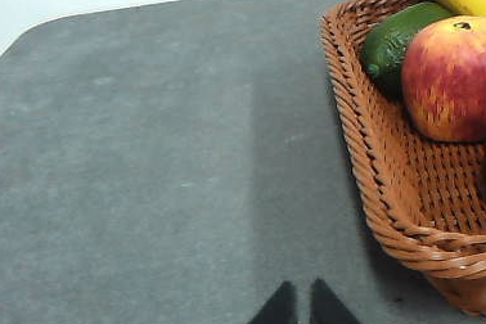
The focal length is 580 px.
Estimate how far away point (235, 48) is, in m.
0.558
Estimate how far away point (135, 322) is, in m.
0.278
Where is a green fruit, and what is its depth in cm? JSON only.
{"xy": [387, 40], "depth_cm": 38.4}
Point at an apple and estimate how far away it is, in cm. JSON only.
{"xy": [462, 73], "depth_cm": 31.6}
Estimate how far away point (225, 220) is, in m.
0.334
